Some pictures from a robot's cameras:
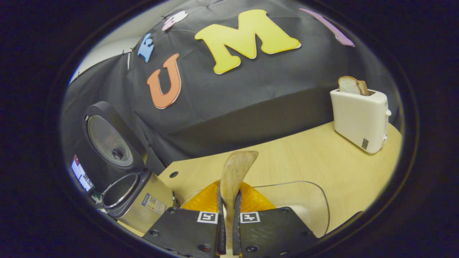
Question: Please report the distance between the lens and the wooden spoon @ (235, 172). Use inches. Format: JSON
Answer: {"answer_in": 4.0}

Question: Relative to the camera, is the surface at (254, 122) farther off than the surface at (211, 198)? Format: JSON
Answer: {"answer": true}

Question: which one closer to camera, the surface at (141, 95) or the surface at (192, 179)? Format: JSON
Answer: {"answer": "surface at (192, 179)"}

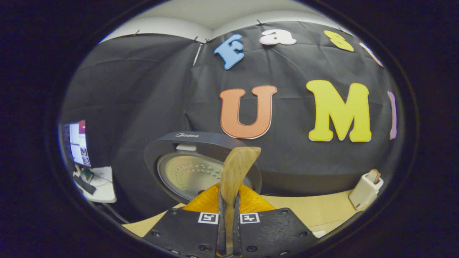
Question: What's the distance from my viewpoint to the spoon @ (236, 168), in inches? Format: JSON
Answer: {"answer_in": 3.9}

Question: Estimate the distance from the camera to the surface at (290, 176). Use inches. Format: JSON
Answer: {"answer_in": 19.1}

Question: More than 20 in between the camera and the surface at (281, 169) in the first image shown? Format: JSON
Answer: {"answer": false}

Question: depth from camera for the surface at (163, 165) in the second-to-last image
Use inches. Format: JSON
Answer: {"answer_in": 33.3}

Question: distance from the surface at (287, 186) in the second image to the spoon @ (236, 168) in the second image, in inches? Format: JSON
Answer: {"answer_in": 22.0}

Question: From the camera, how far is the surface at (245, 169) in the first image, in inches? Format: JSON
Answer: {"answer_in": 4.0}

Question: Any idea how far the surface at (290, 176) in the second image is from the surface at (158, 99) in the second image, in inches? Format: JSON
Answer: {"answer_in": 37.5}

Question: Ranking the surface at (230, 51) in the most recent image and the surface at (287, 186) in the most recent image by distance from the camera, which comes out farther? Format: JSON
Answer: {"answer": "surface at (230, 51) in the most recent image"}

